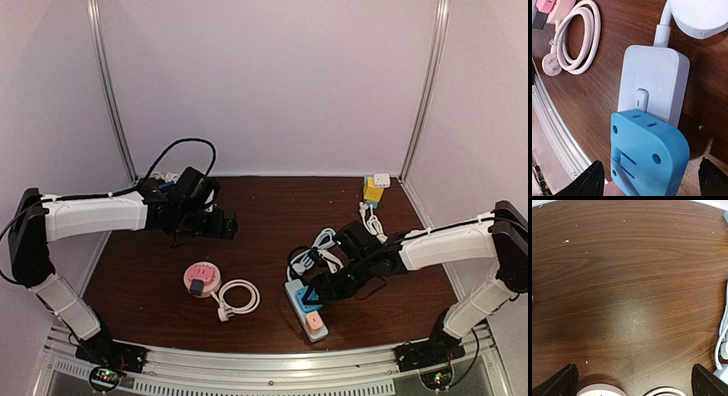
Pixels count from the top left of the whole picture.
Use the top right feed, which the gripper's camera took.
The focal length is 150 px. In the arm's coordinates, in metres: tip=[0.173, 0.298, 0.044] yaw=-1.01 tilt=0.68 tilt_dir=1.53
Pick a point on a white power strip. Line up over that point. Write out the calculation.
White power strip: at (654, 82)
Spot straight below the gripper: (651, 169)
Offset right in the image: about 0.000 m
Offset up in the image: about 0.059 m
Image right, in the arm's axes = (cos(yaw), sin(yaw)) = (cos(-1.01), sin(-1.01)) = (0.532, -0.847)
Image up, in the arm's axes = (-sin(yaw), cos(yaw)) = (0.847, 0.532)
Move = offset right * image right + offset up * image up = 0.000 * (0.532, -0.847) + 0.059 * (0.847, 0.532) = (0.050, 0.031) m
Target = tip + move = (0.173, 0.298) + (0.050, 0.031) = (0.223, 0.329) m
Distance to move = sqrt(0.050^2 + 0.031^2) = 0.059 m
Lined up already (within 0.02 m)? 0.059 >= 0.02, so no
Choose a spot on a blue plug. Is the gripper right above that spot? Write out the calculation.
Blue plug: at (647, 154)
Spot straight below the gripper: (651, 169)
Offset right in the image: about 0.009 m, after correcting for the viewing angle (in raw pixels, the point is left of the landing spot)
Offset up in the image: about 0.022 m
Image right, in the arm's axes = (cos(yaw), sin(yaw)) = (cos(-1.01), sin(-1.01)) = (0.532, -0.847)
Image up, in the arm's axes = (-sin(yaw), cos(yaw)) = (0.847, 0.532)
Move = offset right * image right + offset up * image up = 0.009 * (0.532, -0.847) + 0.022 * (0.847, 0.532) = (0.023, 0.004) m
Target = tip + move = (0.173, 0.298) + (0.023, 0.004) = (0.196, 0.302) m
Distance to move = sqrt(0.023^2 + 0.004^2) = 0.023 m
Lined up (within 0.02 m)? 0.023 >= 0.02, so no
